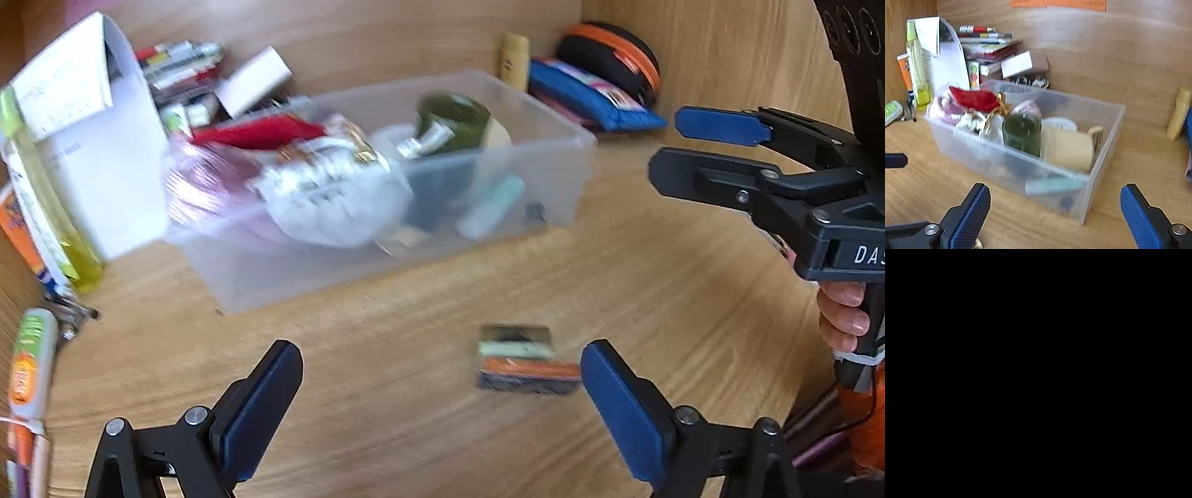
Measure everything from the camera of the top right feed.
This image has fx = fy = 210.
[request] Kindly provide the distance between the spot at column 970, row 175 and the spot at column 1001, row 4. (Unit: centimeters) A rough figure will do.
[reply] Roughly 37cm.
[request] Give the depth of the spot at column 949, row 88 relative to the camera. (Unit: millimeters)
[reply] Roughly 290mm from the viewpoint.
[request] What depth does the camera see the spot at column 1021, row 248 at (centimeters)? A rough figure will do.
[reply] Roughly 19cm.
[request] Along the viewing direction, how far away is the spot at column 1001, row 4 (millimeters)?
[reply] It's about 420mm away.
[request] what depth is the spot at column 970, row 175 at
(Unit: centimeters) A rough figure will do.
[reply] I'd estimate 28cm.
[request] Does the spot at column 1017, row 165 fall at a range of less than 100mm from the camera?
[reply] no
